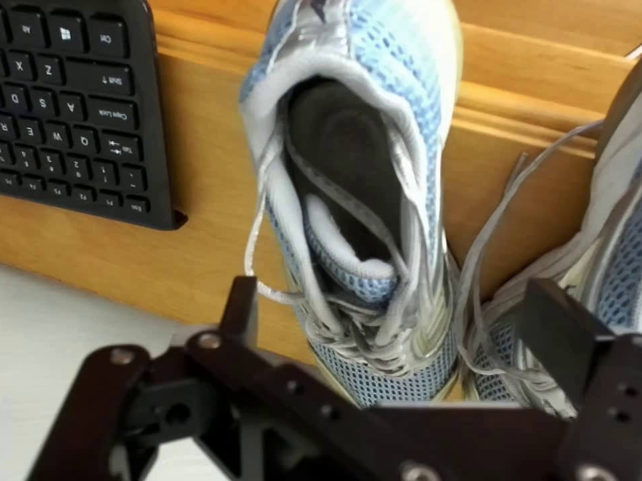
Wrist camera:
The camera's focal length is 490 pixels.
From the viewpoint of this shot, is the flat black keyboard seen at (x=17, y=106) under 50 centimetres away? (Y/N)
Y
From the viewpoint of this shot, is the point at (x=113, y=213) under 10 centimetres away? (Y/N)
N
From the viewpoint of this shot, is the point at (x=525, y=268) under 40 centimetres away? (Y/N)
Y
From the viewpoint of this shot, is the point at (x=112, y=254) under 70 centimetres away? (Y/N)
Y
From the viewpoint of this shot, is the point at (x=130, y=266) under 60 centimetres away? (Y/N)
Y
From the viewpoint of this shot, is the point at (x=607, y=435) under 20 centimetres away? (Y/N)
Y
